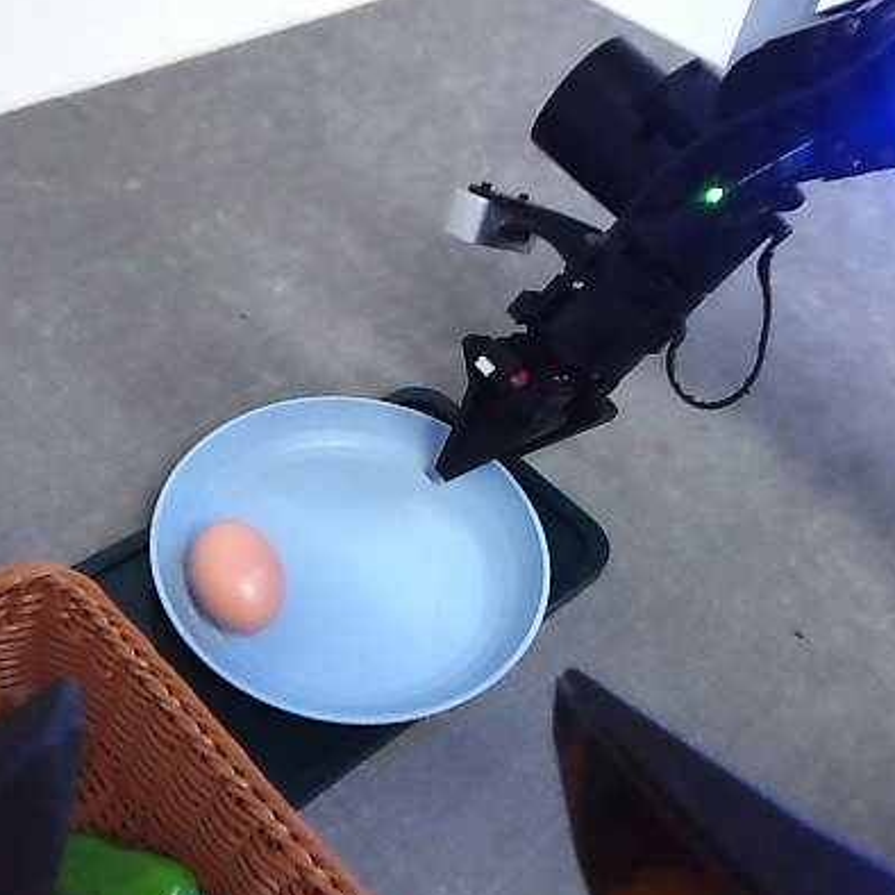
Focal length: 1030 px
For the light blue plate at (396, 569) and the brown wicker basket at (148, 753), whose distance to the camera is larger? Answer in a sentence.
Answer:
Between the light blue plate at (396, 569) and the brown wicker basket at (148, 753), the one lying at greater depth is the light blue plate.
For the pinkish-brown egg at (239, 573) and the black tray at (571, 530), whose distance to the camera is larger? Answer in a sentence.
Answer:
Between the pinkish-brown egg at (239, 573) and the black tray at (571, 530), the one lying at greater depth is the black tray.
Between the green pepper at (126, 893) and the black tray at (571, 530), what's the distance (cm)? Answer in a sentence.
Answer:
The green pepper at (126, 893) and the black tray at (571, 530) sit about 32 cm from each other.
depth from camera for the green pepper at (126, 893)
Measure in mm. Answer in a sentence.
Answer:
Relative to the camera, the green pepper at (126, 893) sits at a depth of 381 mm.
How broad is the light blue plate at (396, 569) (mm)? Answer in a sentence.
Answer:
To fit around the light blue plate at (396, 569), the fingers should spread 208 mm.
